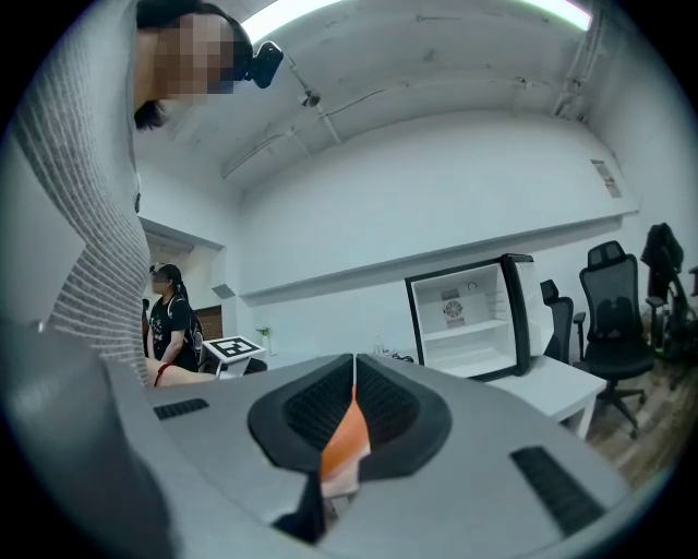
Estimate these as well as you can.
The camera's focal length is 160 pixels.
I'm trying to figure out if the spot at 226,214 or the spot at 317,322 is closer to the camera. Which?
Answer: The spot at 317,322.
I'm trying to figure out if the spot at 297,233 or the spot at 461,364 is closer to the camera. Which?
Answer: The spot at 461,364.
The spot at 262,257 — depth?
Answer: 6.0 ft.
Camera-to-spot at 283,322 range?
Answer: 5.7 ft.
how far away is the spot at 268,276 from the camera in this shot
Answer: 5.7 ft.
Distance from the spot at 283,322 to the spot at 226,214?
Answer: 6.0 ft.
